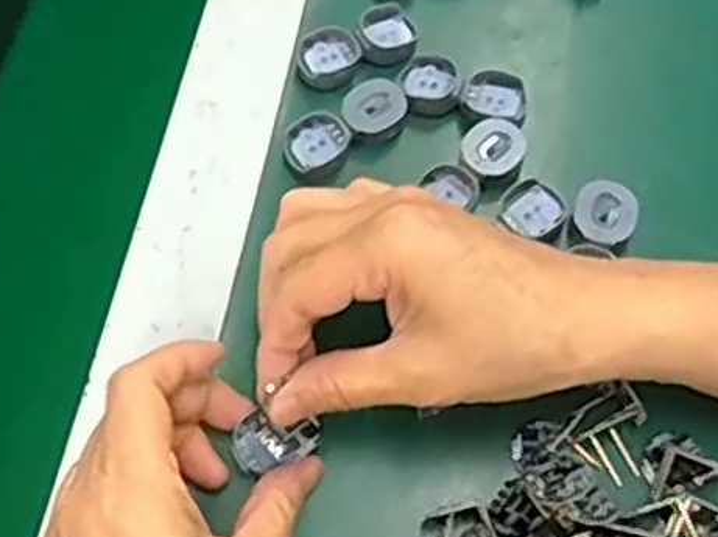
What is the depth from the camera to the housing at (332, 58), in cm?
45.3
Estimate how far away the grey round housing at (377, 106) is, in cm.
43.3
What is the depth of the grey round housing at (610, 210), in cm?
40.2
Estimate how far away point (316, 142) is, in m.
0.43
